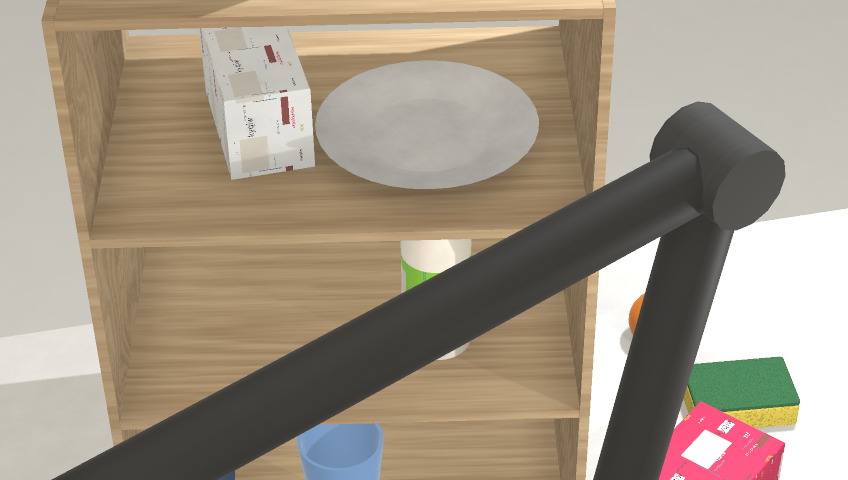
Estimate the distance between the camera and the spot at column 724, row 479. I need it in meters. 1.6 m
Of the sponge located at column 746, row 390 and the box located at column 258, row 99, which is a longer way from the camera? The sponge
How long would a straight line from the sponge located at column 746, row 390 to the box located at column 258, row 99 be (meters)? 0.6 m
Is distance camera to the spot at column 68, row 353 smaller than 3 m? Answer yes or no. Yes
